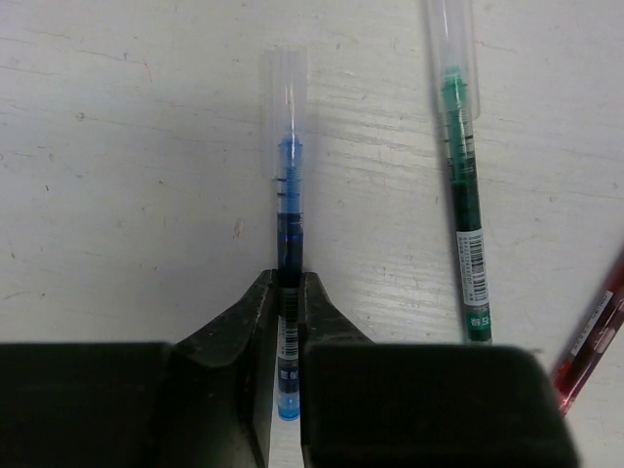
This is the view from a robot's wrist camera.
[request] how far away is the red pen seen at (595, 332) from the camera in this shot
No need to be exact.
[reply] 15 cm
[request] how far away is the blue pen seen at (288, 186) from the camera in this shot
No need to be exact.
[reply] 14 cm
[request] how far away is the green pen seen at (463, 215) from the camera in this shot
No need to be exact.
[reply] 14 cm
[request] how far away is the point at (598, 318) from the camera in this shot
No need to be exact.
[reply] 15 cm
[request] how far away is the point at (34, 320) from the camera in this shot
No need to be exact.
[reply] 15 cm
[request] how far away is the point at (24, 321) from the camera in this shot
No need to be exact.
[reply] 15 cm
